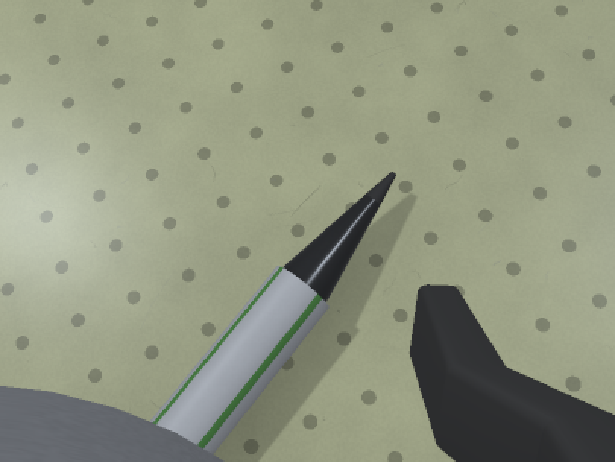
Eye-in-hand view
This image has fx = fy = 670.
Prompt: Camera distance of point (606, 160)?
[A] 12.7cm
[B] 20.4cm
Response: B

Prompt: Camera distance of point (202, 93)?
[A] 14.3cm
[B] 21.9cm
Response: B

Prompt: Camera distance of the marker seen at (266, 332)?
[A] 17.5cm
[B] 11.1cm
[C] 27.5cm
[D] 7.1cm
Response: A

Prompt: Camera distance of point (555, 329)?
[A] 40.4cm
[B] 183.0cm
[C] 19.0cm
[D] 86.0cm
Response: C

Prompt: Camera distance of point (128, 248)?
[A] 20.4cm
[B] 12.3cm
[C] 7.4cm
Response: A

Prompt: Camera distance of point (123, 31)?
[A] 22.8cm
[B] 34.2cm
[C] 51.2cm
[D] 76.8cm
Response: A

